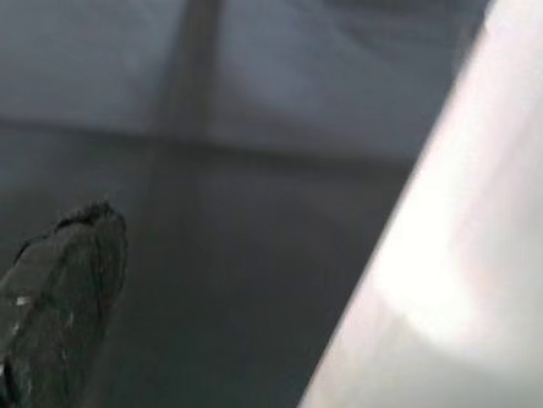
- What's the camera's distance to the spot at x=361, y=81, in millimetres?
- around 380 mm
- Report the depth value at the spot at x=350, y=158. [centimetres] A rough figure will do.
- around 31 cm
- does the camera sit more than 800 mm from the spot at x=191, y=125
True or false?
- false
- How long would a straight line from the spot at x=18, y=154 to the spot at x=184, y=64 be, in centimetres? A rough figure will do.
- around 14 cm
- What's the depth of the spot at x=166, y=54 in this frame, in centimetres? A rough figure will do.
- around 37 cm
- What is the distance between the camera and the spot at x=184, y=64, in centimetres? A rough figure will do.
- around 36 cm
